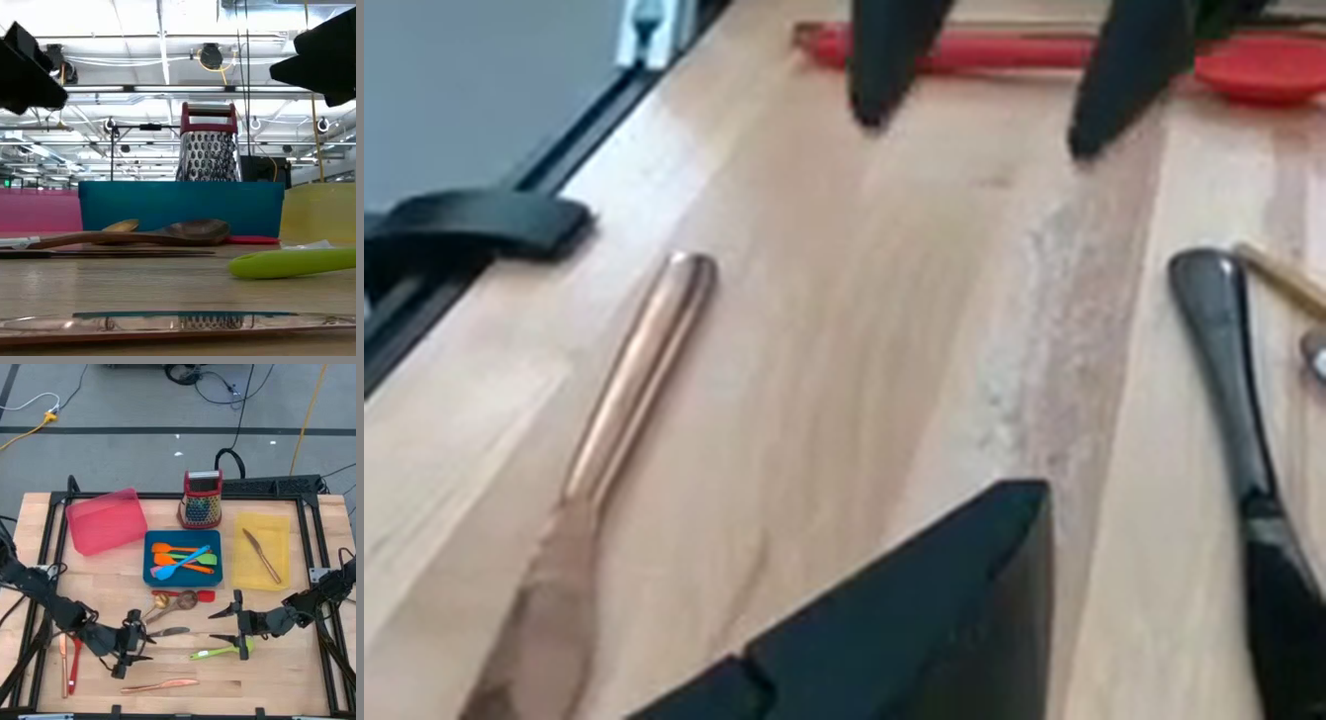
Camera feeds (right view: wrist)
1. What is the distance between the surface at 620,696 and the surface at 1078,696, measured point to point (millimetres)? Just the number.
89
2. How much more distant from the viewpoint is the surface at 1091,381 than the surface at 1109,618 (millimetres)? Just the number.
67
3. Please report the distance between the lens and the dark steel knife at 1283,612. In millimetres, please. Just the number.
284
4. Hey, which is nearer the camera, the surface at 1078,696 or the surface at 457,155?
surface at 1078,696
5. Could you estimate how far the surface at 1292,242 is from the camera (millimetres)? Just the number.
405
